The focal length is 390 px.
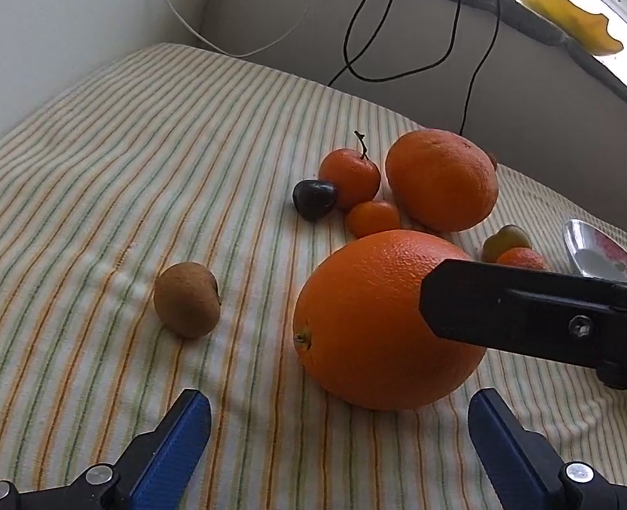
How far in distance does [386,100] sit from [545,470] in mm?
509

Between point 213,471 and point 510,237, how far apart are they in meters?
0.212

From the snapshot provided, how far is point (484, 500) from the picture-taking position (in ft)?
0.383

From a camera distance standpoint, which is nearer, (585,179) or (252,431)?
(252,431)

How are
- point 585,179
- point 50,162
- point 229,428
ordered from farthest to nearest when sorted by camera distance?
1. point 585,179
2. point 50,162
3. point 229,428

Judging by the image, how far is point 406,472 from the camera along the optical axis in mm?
119

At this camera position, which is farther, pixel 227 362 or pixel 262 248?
pixel 262 248

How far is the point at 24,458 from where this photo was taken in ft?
0.271

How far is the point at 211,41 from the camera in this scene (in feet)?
1.562

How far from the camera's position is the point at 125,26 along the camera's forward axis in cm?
28.3

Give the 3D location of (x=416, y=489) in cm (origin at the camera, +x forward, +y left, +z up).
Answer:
(11.5, -3.5, -8.1)

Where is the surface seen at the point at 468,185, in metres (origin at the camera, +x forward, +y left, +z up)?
(0.211, -0.089, 0.042)

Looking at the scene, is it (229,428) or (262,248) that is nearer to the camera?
(229,428)

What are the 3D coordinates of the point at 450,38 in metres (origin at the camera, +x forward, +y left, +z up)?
(0.430, -0.170, 0.285)

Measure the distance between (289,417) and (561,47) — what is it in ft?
1.877

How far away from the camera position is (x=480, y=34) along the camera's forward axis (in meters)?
0.420

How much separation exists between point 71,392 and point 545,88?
606mm

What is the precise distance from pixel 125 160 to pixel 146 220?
5.4 centimetres

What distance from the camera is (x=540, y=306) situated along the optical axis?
0.066m

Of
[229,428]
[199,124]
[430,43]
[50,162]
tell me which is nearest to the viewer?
[229,428]

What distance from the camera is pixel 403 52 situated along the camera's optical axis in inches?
17.73

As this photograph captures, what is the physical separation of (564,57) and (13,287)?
0.625m

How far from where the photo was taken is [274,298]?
161mm
